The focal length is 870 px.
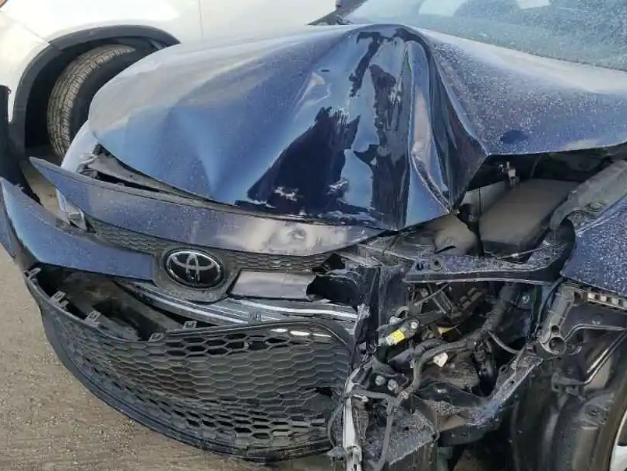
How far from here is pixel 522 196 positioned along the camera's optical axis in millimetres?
2464

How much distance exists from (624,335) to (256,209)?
1.02m

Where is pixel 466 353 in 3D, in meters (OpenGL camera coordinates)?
(0.38, -0.30, -2.15)

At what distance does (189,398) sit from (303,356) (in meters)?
0.39

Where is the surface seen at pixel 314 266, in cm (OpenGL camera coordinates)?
(0, -8, -236)

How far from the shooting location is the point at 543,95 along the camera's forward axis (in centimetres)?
238

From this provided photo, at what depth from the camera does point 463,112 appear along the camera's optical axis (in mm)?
2371

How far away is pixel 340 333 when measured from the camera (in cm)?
218

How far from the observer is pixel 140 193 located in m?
2.47

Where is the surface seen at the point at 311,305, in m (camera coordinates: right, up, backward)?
(0.00, -0.19, -2.32)

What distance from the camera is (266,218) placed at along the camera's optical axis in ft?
7.74

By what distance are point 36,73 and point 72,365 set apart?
247cm

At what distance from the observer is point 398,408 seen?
2019mm

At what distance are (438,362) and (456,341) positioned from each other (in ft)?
0.24

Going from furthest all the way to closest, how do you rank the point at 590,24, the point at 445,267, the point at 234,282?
the point at 590,24 > the point at 234,282 > the point at 445,267

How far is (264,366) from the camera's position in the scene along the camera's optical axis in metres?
2.26

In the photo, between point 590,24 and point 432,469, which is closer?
point 432,469

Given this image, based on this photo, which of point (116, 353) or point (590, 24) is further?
point (590, 24)

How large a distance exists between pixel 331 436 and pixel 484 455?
1.49 ft

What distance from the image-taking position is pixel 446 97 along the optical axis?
239 centimetres

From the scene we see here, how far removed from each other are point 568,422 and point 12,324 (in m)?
2.52

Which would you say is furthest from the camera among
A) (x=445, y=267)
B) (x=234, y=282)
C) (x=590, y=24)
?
(x=590, y=24)

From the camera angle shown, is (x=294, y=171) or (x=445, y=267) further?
(x=294, y=171)
